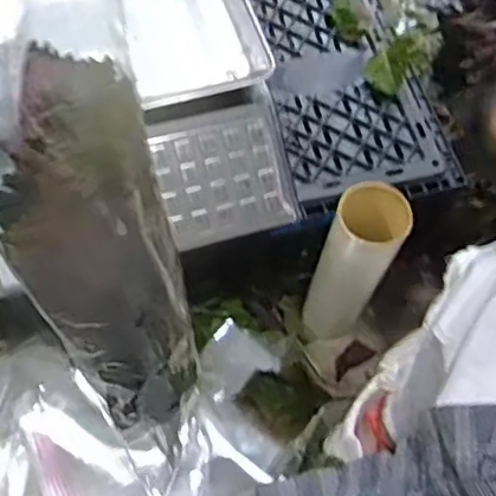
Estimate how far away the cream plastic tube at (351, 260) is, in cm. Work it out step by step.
Edges: (385, 182), (331, 339)
Real size ~ 19.9 cm
Size in the image = sqrt((385 - 331)**2 + (339 - 182)**2) = 166 px
Focal length ~ 710 px
Depth = focal length * real size / size in the image = 710 * 19.9 / 166 = 85.1 cm
